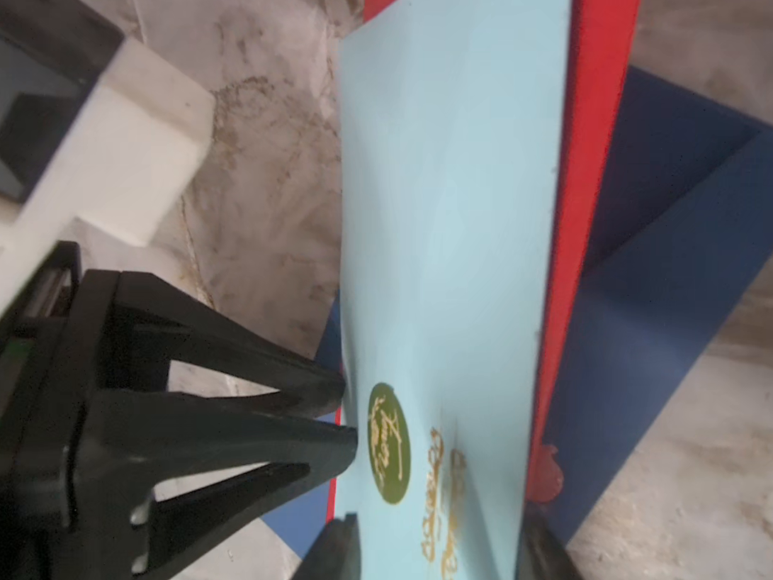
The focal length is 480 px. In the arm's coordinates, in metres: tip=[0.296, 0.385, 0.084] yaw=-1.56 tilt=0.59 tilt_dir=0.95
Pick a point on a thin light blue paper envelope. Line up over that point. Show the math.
Thin light blue paper envelope: pixel (457, 64)
Where the gripper would land: (449, 528)
Gap right in the picture ≈ 0.000 m
Gap up in the picture ≈ 0.086 m
Picture right, in the arm's axes = (cos(yaw), sin(yaw)) = (cos(-1.56), sin(-1.56)) = (0.011, -1.000)
Picture up, in the arm's axes = (-sin(yaw), cos(yaw)) = (1.000, 0.011)
Move = gap right × picture right + gap up × picture up = 0.000 × (0.011, -1.000) + 0.086 × (1.000, 0.011) = (0.086, 0.001) m
Target = tip + move = (0.296, 0.385) + (0.086, 0.001) = (0.382, 0.386) m
Length of the move = √(0.086² + 0.001²) = 0.086 m
Lined up before the move (within 0.02 m)? 0.086 ≥ 0.02, so no
